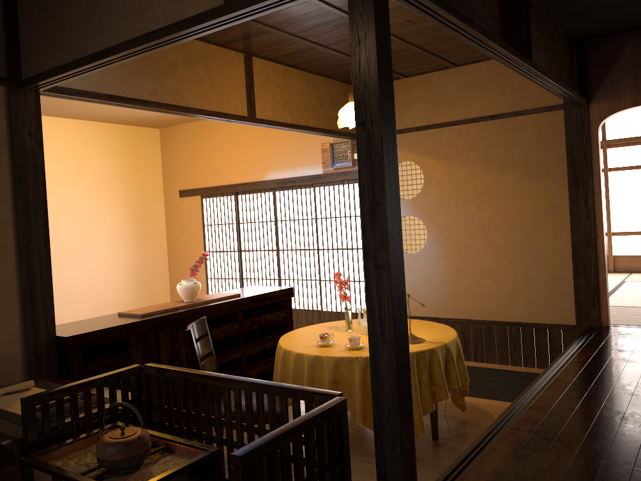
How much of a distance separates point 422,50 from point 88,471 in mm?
4306

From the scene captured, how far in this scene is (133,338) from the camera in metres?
3.76

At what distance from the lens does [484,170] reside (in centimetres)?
567

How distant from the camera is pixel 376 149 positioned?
1948 millimetres

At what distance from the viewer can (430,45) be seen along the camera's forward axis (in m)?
4.96

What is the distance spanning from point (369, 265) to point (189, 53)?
3.04 meters

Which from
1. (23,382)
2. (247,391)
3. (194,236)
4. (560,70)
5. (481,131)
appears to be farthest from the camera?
(194,236)

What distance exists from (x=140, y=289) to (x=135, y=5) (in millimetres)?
6020

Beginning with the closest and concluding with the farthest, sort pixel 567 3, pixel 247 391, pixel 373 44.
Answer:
1. pixel 373 44
2. pixel 247 391
3. pixel 567 3

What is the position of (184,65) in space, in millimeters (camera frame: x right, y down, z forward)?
(-1039, -1340, 4294)

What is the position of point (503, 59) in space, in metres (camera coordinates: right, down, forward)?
(1.08, -1.07, 3.32)

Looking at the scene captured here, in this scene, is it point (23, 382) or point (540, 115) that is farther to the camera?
point (540, 115)

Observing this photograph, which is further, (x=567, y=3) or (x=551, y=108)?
(x=551, y=108)

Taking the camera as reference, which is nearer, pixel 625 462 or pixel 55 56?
pixel 625 462

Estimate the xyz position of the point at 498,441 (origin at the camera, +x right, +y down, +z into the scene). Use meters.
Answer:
(0.87, 0.98, 2.80)

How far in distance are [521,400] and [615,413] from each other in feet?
1.65

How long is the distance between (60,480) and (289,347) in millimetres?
2042

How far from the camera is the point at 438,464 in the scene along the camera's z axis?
11.8 feet

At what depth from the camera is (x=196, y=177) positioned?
8071 millimetres

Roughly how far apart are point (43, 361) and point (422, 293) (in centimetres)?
392

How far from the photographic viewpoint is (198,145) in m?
8.01

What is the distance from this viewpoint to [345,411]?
2016 mm

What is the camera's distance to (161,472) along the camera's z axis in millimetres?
2079
